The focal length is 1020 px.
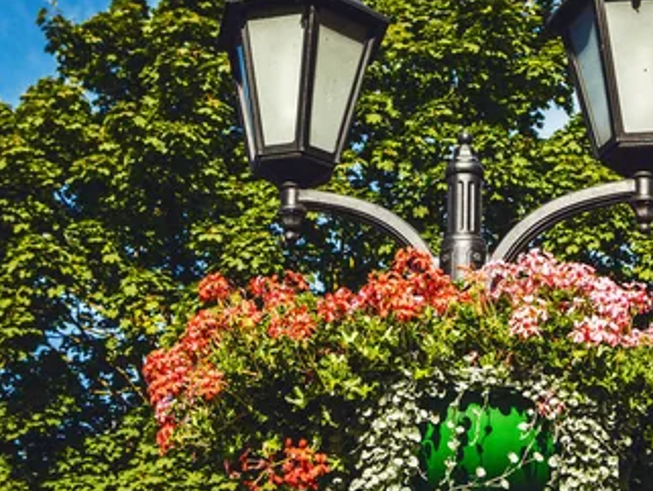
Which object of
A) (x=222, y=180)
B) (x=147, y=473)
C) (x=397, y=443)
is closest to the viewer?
(x=397, y=443)

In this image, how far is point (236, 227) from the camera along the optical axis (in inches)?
540

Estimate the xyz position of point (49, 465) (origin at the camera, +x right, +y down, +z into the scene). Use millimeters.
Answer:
(-3762, 3013, 14277)

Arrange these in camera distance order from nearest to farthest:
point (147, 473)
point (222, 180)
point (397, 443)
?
point (397, 443) < point (147, 473) < point (222, 180)

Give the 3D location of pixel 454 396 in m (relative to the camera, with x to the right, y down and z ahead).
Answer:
(0.36, 0.42, 2.82)

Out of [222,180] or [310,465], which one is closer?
[310,465]

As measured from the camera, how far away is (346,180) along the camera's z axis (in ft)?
45.9

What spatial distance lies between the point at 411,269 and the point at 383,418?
618mm

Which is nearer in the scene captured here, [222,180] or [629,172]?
[629,172]

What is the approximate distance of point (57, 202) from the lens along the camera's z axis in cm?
1548

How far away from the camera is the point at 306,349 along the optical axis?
121 inches

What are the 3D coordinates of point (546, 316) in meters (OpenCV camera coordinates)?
(0.64, 0.21, 2.92)

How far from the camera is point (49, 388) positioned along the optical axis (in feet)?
47.2

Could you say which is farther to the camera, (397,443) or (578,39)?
(578,39)

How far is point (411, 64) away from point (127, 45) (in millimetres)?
4448

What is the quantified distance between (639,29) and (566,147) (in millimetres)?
11415

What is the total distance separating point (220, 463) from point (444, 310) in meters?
1.13

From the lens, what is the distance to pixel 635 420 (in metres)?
3.07

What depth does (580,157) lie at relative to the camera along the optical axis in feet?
45.7

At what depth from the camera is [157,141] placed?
13881 millimetres

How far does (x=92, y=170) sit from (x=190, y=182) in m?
1.34

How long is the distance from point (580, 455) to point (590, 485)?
0.10 meters

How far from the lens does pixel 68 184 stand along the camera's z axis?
15206 mm
